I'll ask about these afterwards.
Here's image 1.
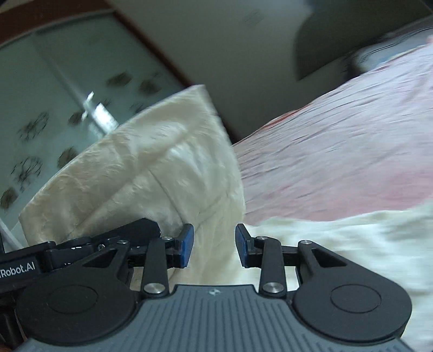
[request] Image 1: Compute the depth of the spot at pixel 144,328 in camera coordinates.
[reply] approx. 3.9 centimeters
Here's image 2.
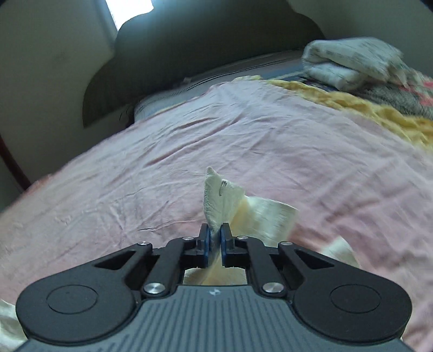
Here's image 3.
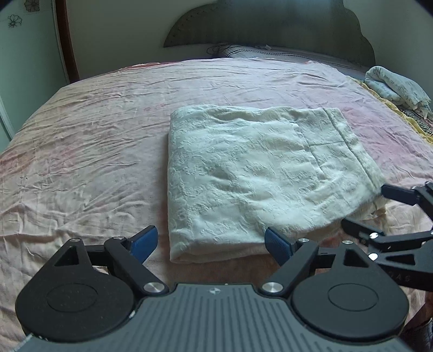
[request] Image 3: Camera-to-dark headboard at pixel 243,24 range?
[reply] approx. 105.3 centimeters
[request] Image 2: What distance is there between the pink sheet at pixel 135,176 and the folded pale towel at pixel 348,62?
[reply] approx. 66.2 centimeters
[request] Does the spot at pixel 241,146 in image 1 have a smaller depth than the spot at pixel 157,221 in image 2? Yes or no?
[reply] no
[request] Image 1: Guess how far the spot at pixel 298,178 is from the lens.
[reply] approx. 33.8 centimeters
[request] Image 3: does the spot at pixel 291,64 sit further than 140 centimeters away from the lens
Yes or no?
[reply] no
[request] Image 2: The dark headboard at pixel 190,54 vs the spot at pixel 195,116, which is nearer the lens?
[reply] the spot at pixel 195,116
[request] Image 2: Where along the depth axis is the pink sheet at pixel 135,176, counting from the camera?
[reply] approx. 31.1 centimeters
